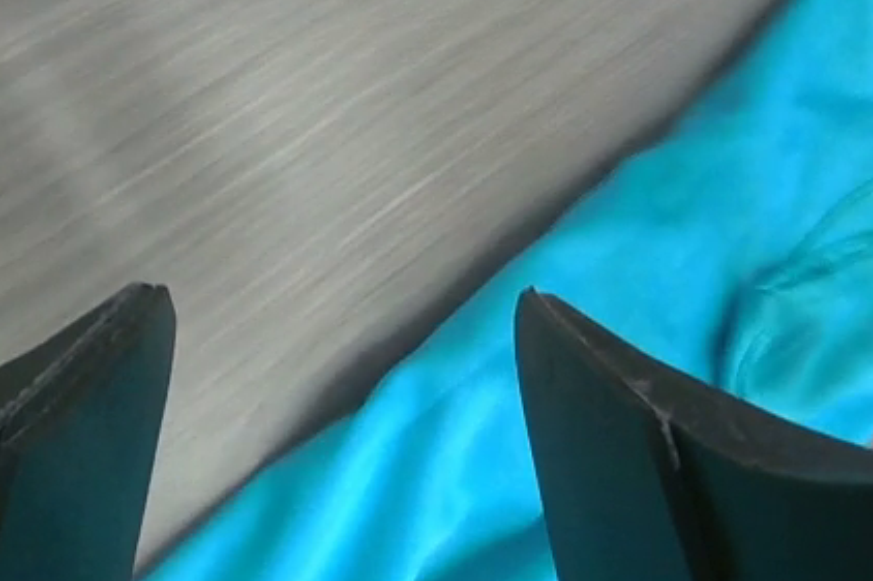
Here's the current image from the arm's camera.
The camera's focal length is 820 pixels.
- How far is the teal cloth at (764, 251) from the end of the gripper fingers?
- 228 mm
